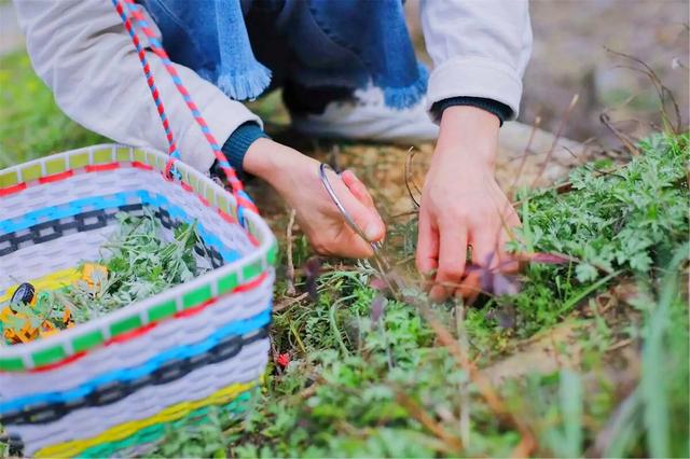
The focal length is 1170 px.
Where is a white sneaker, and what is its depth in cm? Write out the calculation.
Position in the image: (369, 121)
Edges: (292, 117), (438, 126)
Size in the image = √((438 - 292)² + (126 - 117)²) = 146 px
True size ≈ 21.5 cm
Depth = focal length · true size / size in the image = 1170 · 21.5 / 146 = 172.3 cm
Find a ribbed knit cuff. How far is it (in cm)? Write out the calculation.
Position in the image: (473, 102)
Edges: (432, 105), (512, 111)
Size in the image = √((512 - 432)² + (111 - 105)²) = 80 px
True size ≈ 8.8 cm
Depth = focal length · true size / size in the image = 1170 · 8.8 / 80 = 128.7 cm
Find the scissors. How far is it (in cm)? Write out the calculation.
Position in the image: (360, 233)
Edges: (319, 166), (401, 295)
Size in the image = √((401 - 319)² + (295 - 166)²) = 153 px
True size ≈ 15.9 cm
Depth = focal length · true size / size in the image = 1170 · 15.9 / 153 = 121.6 cm
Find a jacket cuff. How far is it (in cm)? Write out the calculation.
Position in the image: (475, 82)
Edges: (429, 78), (521, 86)
Size in the image = √((521 - 429)² + (86 - 78)²) = 92 px
True size ≈ 10.1 cm
Depth = focal length · true size / size in the image = 1170 · 10.1 / 92 = 128.4 cm
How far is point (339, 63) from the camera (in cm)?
164.7
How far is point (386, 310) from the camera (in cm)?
116.2
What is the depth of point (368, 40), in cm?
157.0
